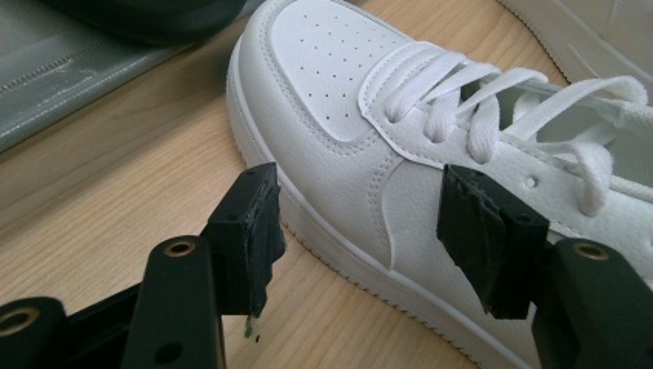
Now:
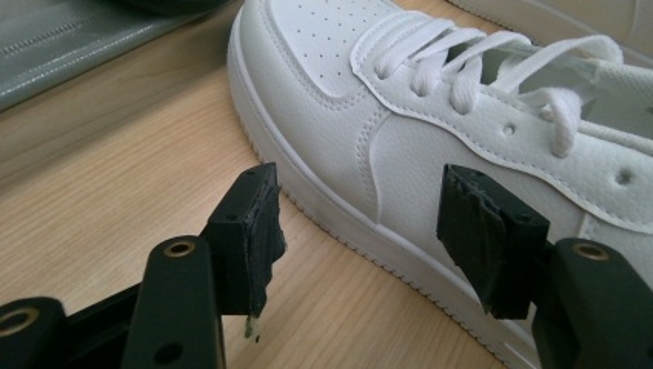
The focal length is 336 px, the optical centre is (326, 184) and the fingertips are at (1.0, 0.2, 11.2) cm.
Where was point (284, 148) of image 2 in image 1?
[289, 190]
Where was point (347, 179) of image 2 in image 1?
[358, 226]
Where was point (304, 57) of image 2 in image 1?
[308, 97]
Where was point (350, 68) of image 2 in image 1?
[358, 109]
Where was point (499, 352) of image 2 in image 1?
out of view
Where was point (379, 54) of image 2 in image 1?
[389, 95]
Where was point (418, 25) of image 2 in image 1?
[428, 59]
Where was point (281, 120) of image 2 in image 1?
[285, 161]
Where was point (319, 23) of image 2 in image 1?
[323, 59]
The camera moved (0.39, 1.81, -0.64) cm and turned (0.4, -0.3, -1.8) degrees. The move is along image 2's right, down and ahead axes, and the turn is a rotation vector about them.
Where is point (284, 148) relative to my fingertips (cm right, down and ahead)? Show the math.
Same point in image 1: (289, 190)
Lens distortion: small
Without the rotation = (289, 190) rotated by (-0.4, 0.3, 1.8) degrees = (291, 191)
Disparity in y = 191 − 148 = 43 px
Pixels from centre = 191 − 184 = 7 px
Depth = (focal length × move down − pixels from centre × move ahead) / disparity = (336 × 1.81 − 7 × (-0.64)) / 43 = (608.16 − (-4.48)) / 43 = 612.64 / 43 = 14.2 cm
Right of the camera = (x − centre x) × depth / focal length = (284 − 326) × 14.2 / 336 = -1.8 cm
Down from the camera = (y − centre y) × depth / focal length = (148 − 184) × 14.2 / 336 = -1.5 cm
Offset = (right, down, depth) − fingertips = (-1.8, -1.5, 14.2) − (1.0, 0.2, 11.2) = (-2.8, -1.7, 3.0) cm
Between the fingers? no
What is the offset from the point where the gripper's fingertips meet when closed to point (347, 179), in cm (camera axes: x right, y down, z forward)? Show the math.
Same point in image 1: (358, 226)
Lens distortion: small
Without the rotation = (358, 226) rotated by (-0.4, 0.3, 1.8) degrees = (358, 229)
Disparity in y = 229 − 179 = 50 px
Pixels from centre = 229 − 184 = 45 px
Depth = (focal length × move down − pixels from centre × move ahead) / disparity = (336 × 1.81 − 45 × (-0.64)) / 50 = (608.16 − (-28.8)) / 50 = 636.96 / 50 = 12.7 cm
Right of the camera = (x − centre x) × depth / focal length = (347 − 326) × 12.7 / 336 = 0.8 cm
Down from the camera = (y − centre y) × depth / focal length = (179 − 184) × 12.7 / 336 = -0.2 cm
Offset = (right, down, depth) − fingertips = (0.8, -0.2, 12.7) − (1.0, 0.2, 11.2) = (-0.2, -0.4, 1.5) cm
Between the fingers? no
